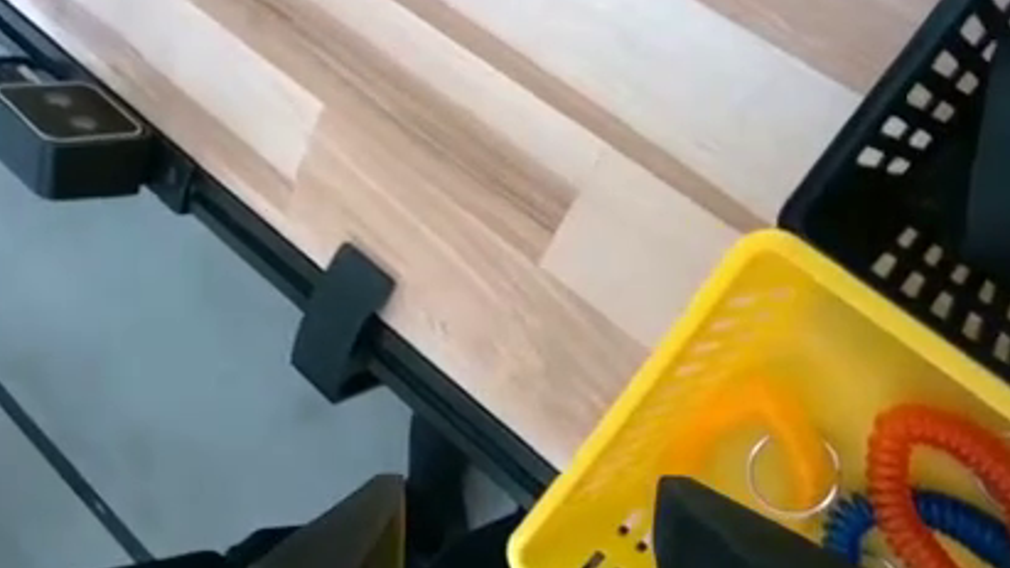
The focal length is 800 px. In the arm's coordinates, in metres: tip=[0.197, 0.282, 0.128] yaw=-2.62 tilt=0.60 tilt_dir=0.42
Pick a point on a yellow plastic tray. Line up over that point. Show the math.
Yellow plastic tray: at (785, 320)
Where the gripper would land: (756, 332)
Gap right in the image: about 0.002 m
Gap up in the image: about 0.000 m
Image right, in the arm's axes = (cos(yaw), sin(yaw)) = (cos(-2.62), sin(-2.62)) = (-0.867, -0.498)
Image up, in the arm's axes = (-sin(yaw), cos(yaw)) = (0.498, -0.867)
Move = gap right * image right + gap up * image up = 0.002 * (-0.867, -0.498) + 0.000 * (0.498, -0.867) = (-0.002, -0.001) m
Target = tip + move = (0.197, 0.282) + (-0.002, -0.001) = (0.195, 0.281) m
Distance to move = sqrt((-0.002)^2 + (-0.001)^2) = 0.002 m
Lined up already (within 0.02 m)? 0.002 < 0.02, so yes
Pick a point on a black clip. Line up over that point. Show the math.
Black clip: at (337, 330)
Where the gripper would land: (756, 332)
Gap right in the image: about -0.153 m
Gap up in the image: about -0.024 m
Image right, in the arm's axes = (cos(yaw), sin(yaw)) = (cos(-2.62), sin(-2.62)) = (-0.867, -0.498)
Image up, in the arm's axes = (-sin(yaw), cos(yaw)) = (0.498, -0.867)
Move = gap right * image right + gap up * image up = -0.153 * (-0.867, -0.498) + (-0.024) * (0.498, -0.867) = (0.121, 0.097) m
Target = tip + move = (0.197, 0.282) + (0.121, 0.097) = (0.318, 0.379) m
Distance to move = sqrt(0.121^2 + 0.097^2) = 0.155 m
Lined up already (within 0.02 m)? 0.155 >= 0.02, so no
